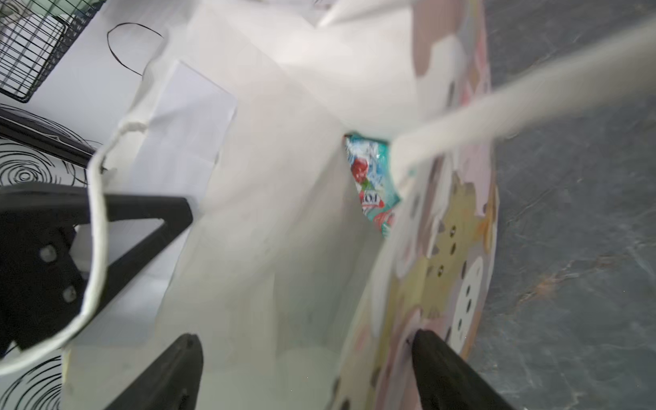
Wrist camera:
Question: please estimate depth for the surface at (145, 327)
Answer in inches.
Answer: 6.2 inches

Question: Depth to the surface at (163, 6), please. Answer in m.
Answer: 0.410 metres

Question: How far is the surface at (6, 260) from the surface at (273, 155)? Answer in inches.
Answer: 5.3 inches

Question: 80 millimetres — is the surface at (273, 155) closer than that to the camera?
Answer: No

